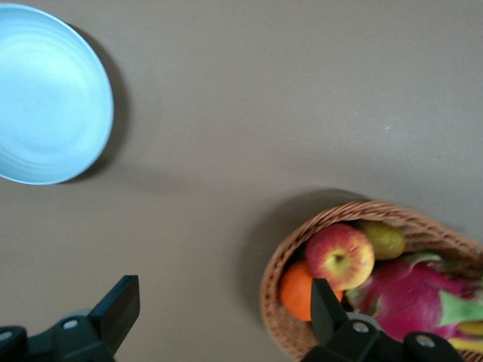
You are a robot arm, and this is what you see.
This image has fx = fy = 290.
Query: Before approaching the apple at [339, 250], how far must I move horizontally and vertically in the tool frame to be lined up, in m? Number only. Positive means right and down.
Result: 0.111, 0.021
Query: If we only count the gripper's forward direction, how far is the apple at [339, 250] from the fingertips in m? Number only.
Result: 0.142
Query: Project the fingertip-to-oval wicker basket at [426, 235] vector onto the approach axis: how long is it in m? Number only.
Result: 0.188
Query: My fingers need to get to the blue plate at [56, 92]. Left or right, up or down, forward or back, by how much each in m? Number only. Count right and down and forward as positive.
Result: -0.216, -0.156, 0.198
